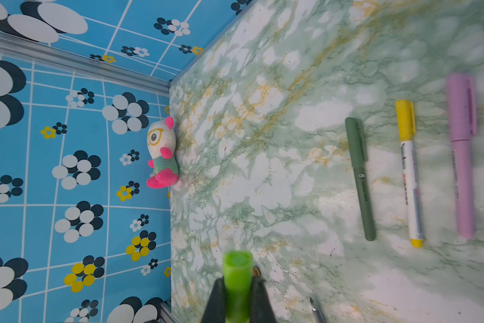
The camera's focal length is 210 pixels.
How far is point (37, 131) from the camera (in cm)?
57.9
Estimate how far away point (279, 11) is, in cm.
36.8
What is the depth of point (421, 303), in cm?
21.3
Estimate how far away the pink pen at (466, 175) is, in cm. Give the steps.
Physical span ≈ 13.6 cm
Endpoints: (459, 73), (471, 237)
Span in pixels = √((471 − 459)² + (237 − 73)²) = 164 px
Distance = focal length × physical span / span in pixels = 210 × 13.6 / 164 = 17.4 cm
